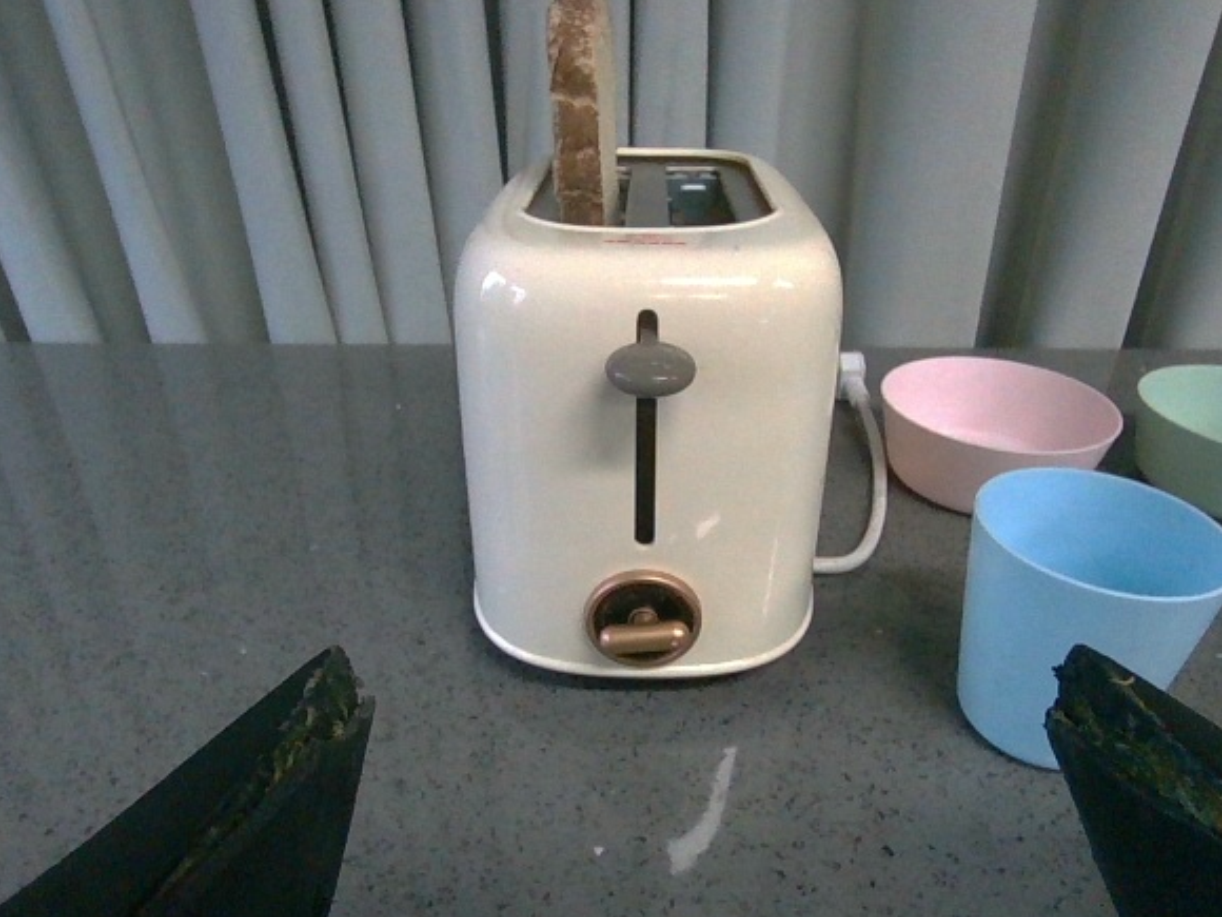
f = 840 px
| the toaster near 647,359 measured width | 11.8 cm |
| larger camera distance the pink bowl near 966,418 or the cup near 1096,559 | the pink bowl |
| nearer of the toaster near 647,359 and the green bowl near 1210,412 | the toaster |
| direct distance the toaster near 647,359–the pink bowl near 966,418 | 33.4 cm |
